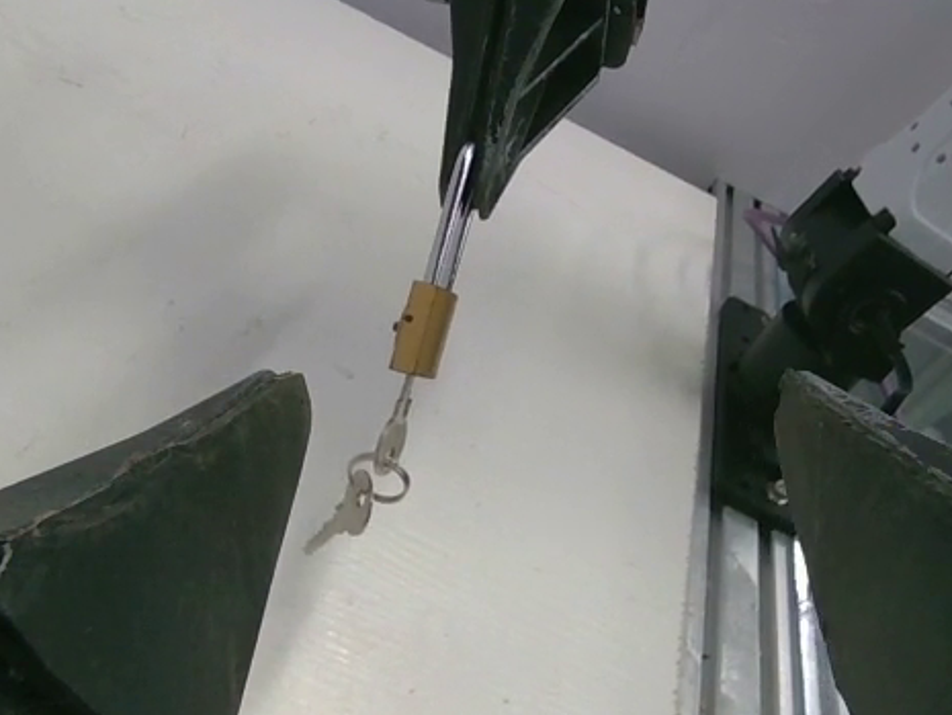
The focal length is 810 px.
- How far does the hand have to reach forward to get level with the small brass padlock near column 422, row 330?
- Looks like 5.2 centimetres.
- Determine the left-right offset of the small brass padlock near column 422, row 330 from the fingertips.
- Looks like 3.3 centimetres to the left.
